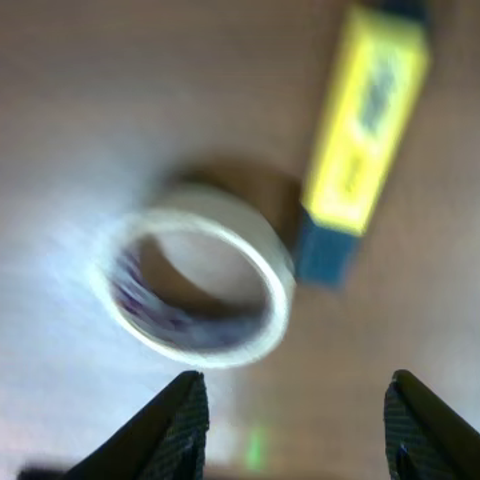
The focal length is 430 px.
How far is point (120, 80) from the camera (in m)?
0.178
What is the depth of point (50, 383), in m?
0.301
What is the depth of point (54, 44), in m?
0.174
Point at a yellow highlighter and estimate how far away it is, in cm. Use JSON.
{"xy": [384, 54], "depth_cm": 14.8}
